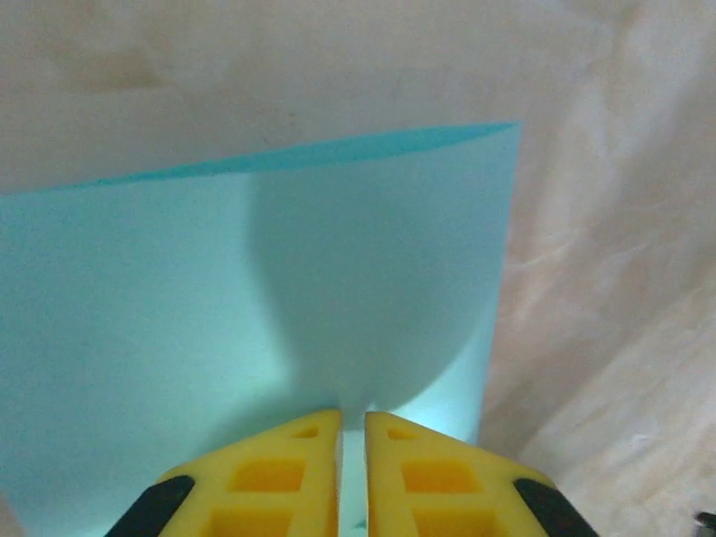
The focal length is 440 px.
Say whether pixel (282,90) is located less than 5 cm from the camera that shot this. Answer in JSON.
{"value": false}
Please determine how far apart pixel (207,152) and pixel (266,373) are. In cm, please. Roughly is fine. Answer in JSON.
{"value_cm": 4}
From this vantage point, how far off is pixel (207,152) (cm)? Roughly is fine. Answer in JSON.
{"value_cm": 7}
How far is pixel (169,321) from where the picture was taken (cm)? Roughly is fine. Answer in JSON.
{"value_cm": 7}
Depth estimate for pixel (266,373), please. In cm, please. Roughly is fine. Answer in JSON.
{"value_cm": 9}
Say how far pixel (282,90) is from pixel (169,321). In cm, please. Roughly is fine. Answer in JSON.
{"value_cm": 4}
